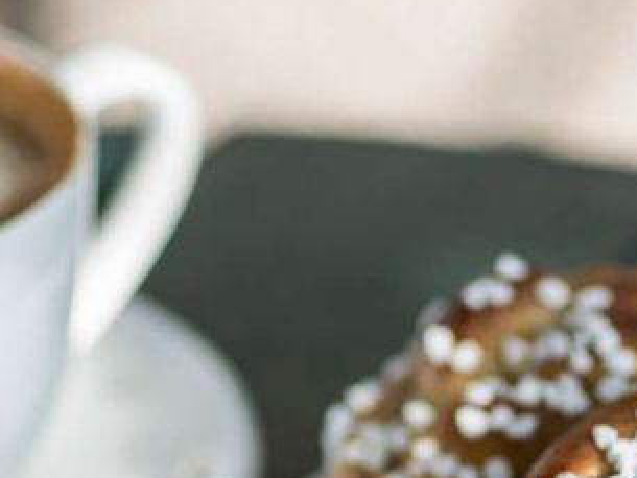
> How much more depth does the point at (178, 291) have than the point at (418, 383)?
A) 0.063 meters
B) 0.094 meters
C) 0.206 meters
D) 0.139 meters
D
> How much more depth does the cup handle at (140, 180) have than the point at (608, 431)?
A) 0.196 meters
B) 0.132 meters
B
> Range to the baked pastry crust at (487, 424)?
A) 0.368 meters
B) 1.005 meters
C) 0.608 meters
C
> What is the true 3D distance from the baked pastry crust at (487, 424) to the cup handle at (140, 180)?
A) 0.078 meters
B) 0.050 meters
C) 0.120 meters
C
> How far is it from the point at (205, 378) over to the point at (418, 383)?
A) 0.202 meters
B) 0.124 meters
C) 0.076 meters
C
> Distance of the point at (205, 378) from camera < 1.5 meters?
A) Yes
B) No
A
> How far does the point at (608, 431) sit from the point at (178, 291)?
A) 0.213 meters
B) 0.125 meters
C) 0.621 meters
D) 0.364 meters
A
